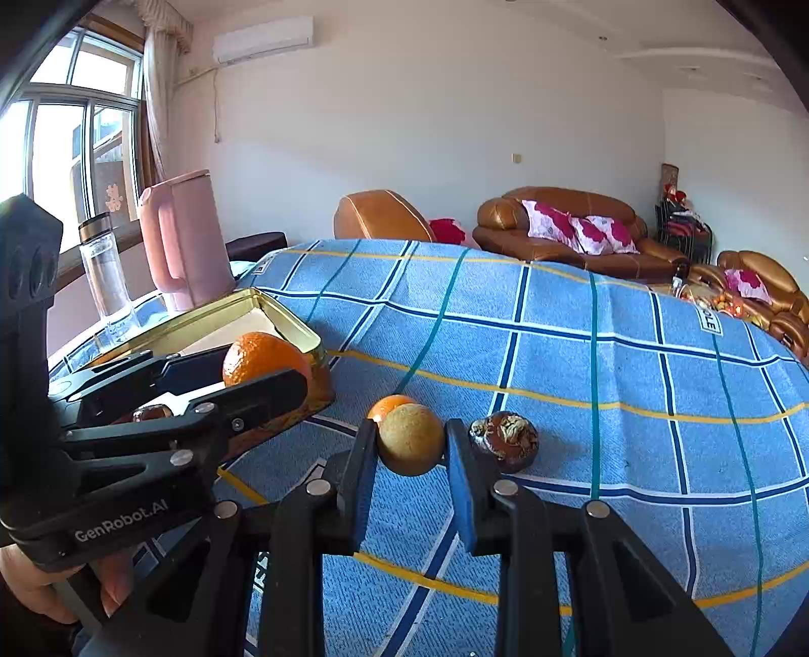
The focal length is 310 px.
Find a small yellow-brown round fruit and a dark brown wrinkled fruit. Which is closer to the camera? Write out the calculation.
Small yellow-brown round fruit: at (411, 438), depth ≈ 10.6 cm
Dark brown wrinkled fruit: at (506, 440), depth ≈ 16.9 cm
Depths: 10.6 < 16.9
Closer: small yellow-brown round fruit
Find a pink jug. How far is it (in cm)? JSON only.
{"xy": [182, 243], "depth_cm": 35.5}
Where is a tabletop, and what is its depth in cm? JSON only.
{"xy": [632, 364], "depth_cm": 22.8}
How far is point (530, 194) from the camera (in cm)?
230.9
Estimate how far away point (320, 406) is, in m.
0.231
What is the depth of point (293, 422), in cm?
21.8
